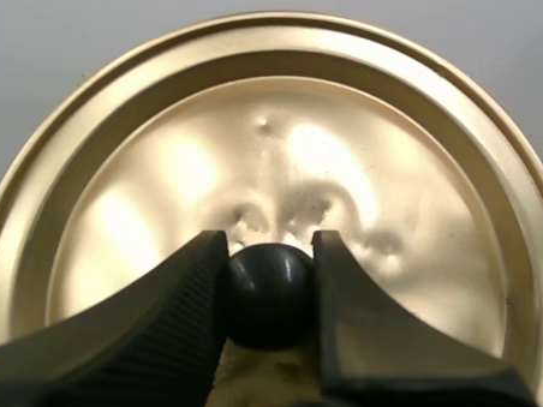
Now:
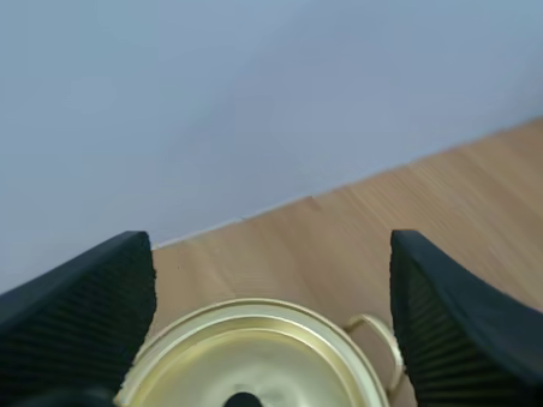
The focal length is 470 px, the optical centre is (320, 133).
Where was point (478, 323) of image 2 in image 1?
on the gripper
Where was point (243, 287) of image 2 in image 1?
out of view
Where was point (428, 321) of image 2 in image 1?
on the gripper
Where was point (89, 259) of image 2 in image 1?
on the gripper
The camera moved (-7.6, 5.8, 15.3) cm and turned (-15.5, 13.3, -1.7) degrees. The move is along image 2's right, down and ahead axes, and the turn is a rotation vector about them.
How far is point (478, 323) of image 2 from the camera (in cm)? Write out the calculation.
In image 1: it moves with the camera, so can't triangulate
Depth ≈ 7.1 cm
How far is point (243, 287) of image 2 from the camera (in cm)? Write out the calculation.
In image 1: out of view, so can't triangulate
Depth ≈ 42.0 cm
